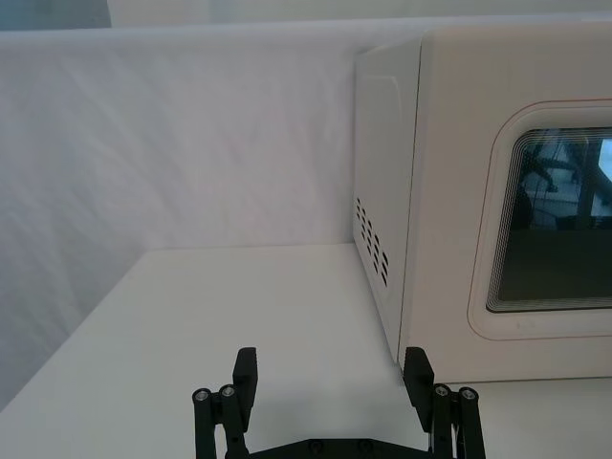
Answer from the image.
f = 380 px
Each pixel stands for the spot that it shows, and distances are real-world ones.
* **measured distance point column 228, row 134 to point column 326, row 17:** 22.9 centimeters
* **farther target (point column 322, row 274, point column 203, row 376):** point column 322, row 274
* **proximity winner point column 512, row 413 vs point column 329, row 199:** point column 512, row 413
